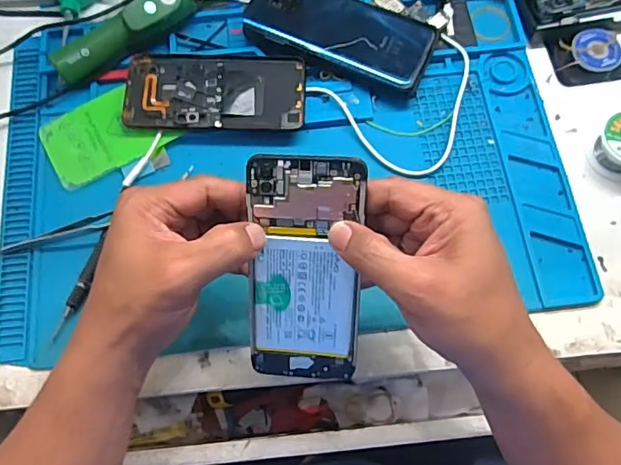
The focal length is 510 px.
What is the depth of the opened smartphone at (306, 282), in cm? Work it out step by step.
Edge pixels: (306, 155), (306, 378)
Actual span across the line of sight ~ 14.4 cm
Apparent span = 378 - 155 = 223 px
Distance from the camera = focal length * actual span / apparent span = 510 * 14.4 / 223 = 32.9 cm
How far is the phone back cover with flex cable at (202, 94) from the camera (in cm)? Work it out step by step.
Edge pixels: (125, 91), (305, 94)
Actual span across the line of sight ~ 16.1 cm
Apparent span = sqrt((305 - 125)**2 + (94 - 91)**2) = 180 px
Distance from the camera = focal length * actual span / apparent span = 510 * 16.1 / 180 = 45.6 cm
